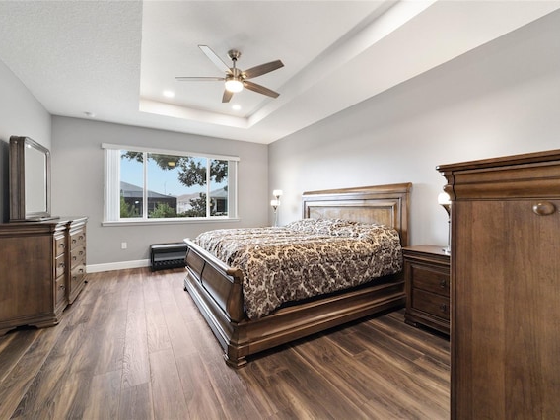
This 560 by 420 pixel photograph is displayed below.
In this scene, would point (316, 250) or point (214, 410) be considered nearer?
point (214, 410)

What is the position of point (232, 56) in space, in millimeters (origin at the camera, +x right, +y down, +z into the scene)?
(-542, -1733, 2972)

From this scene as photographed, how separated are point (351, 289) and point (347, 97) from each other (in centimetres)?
253

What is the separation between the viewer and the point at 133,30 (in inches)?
88.3

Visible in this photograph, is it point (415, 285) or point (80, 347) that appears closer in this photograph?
point (80, 347)

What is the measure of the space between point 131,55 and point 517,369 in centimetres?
347

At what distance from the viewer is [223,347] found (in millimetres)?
2127

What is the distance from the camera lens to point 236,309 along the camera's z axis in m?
1.99

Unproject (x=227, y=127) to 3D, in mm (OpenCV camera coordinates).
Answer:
(-997, -1553, 4957)

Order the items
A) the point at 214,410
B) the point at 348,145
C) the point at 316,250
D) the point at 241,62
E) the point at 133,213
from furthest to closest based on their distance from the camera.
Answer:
the point at 133,213 → the point at 348,145 → the point at 241,62 → the point at 316,250 → the point at 214,410

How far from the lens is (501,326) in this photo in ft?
2.64

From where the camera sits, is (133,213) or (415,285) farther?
(133,213)

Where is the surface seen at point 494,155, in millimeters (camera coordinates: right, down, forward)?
(1996, -510, 2469)

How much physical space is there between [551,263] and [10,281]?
143 inches

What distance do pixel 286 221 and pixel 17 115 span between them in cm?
438

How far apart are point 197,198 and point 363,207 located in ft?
11.5

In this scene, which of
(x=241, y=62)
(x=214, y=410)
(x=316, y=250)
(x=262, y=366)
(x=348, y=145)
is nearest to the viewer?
(x=214, y=410)

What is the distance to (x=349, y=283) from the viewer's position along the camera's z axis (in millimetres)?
2592

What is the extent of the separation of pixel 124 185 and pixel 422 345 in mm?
5097

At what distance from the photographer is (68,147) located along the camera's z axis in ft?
14.1

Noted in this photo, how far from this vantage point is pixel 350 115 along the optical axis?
4.01 metres

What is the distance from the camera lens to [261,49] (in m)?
2.93

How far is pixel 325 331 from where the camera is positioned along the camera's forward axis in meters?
2.45
